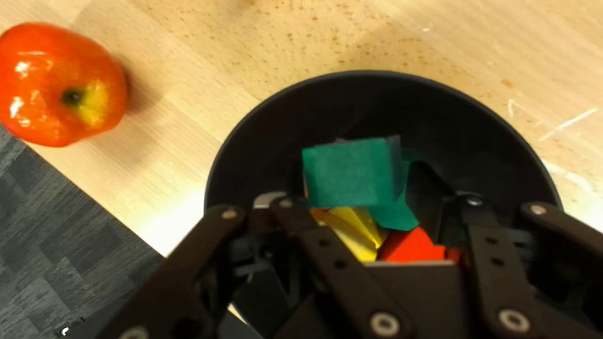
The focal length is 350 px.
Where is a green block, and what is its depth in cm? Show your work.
Pixel: (352, 168)
Edges: (350, 142), (356, 205)
Span in the image = √((356 - 350)² + (205 - 142)²) = 63 px
Actual span ≈ 2.7 cm
Depth = focal length · actual span / span in the image = 350 · 2.7 / 63 = 15.0 cm
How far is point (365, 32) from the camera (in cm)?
19.7
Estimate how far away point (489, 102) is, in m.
0.190
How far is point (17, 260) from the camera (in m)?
1.875
